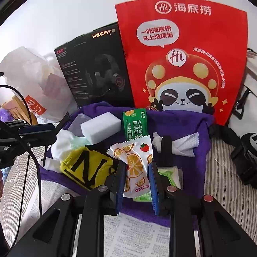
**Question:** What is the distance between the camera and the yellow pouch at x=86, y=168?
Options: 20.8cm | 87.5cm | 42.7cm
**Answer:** 20.8cm

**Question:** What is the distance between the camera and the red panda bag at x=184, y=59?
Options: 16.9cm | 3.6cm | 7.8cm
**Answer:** 16.9cm

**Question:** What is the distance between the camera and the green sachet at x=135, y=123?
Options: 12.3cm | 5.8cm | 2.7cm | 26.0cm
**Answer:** 26.0cm

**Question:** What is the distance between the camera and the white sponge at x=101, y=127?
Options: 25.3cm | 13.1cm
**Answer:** 25.3cm

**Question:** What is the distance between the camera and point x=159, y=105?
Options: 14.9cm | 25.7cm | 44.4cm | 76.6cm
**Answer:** 25.7cm

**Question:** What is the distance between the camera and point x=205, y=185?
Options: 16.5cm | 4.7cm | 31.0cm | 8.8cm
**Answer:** 16.5cm

